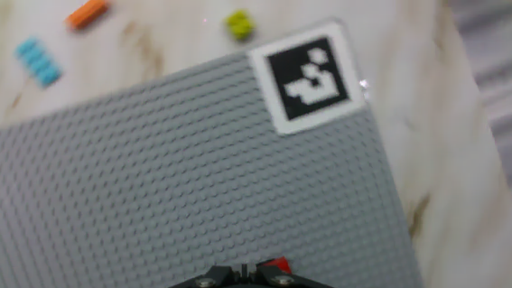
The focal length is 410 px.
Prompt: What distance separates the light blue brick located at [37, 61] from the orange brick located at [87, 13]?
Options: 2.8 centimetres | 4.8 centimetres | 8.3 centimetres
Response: 4.8 centimetres

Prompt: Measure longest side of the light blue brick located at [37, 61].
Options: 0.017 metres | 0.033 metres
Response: 0.033 metres

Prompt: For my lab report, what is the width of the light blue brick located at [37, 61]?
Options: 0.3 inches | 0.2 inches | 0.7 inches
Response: 0.7 inches

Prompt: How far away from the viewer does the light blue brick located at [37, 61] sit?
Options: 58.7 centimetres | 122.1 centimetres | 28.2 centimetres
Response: 28.2 centimetres

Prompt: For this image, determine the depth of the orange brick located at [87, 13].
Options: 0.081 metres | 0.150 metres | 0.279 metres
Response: 0.279 metres

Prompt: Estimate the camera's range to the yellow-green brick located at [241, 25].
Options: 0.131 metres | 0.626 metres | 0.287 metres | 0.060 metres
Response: 0.287 metres

